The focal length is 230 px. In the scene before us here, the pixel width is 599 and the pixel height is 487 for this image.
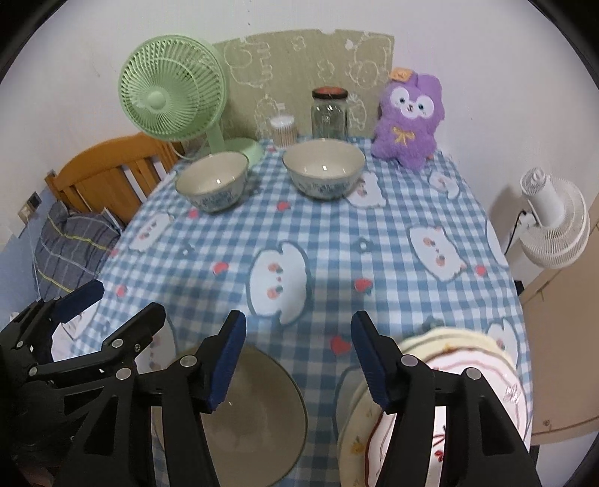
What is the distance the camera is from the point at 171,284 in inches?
11.44

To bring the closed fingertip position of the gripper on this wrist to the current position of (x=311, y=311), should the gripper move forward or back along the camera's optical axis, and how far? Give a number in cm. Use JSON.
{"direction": "forward", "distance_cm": 12.5}

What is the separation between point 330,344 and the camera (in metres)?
0.230

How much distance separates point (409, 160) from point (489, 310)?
0.320 meters

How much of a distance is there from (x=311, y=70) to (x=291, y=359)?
0.533 metres

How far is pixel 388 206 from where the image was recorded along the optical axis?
349mm

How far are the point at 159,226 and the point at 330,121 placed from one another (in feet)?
1.224

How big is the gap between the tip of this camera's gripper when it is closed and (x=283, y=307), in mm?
134

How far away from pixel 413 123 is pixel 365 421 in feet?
1.530

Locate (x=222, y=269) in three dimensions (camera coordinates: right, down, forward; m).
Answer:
(-0.100, 0.015, 0.298)

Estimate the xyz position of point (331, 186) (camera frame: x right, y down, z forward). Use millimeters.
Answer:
(46, -97, 304)

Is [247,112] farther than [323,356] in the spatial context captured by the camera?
Yes

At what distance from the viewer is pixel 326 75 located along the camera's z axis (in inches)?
15.01

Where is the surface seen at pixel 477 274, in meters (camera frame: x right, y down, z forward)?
(0.259, 0.023, 0.258)

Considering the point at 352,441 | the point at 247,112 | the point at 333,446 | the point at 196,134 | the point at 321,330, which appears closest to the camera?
the point at 352,441

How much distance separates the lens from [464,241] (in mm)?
295

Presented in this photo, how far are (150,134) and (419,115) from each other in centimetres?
51.2

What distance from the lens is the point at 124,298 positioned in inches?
11.00

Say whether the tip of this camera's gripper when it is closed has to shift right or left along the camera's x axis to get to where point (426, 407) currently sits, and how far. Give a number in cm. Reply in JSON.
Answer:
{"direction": "right", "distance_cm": 3.6}

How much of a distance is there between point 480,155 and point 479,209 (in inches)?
11.20

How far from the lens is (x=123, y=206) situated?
0.737 metres

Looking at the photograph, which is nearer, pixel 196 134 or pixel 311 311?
pixel 311 311

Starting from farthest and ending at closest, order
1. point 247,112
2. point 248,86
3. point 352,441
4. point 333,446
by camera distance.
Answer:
point 247,112, point 248,86, point 333,446, point 352,441

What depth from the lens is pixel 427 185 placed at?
0.364 metres

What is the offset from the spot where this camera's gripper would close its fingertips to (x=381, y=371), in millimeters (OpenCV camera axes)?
(28, 2, -61)

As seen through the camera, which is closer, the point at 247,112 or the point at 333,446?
the point at 333,446

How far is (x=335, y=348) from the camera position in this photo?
226mm
